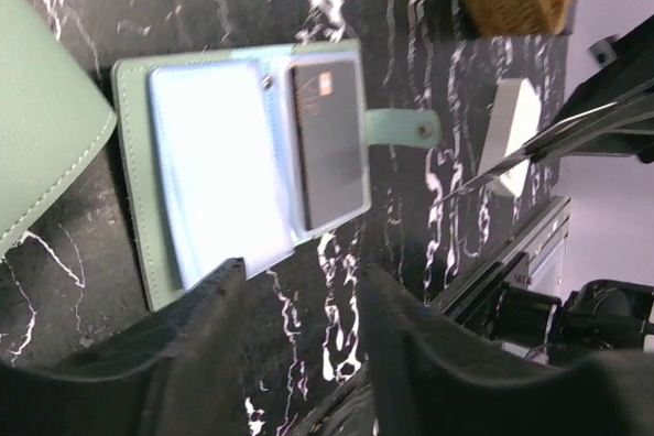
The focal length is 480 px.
the card holder at (x=211, y=139) left/right of gripper - Left.
TCP lateral offset to the black credit card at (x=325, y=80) - 1.1cm to the right.
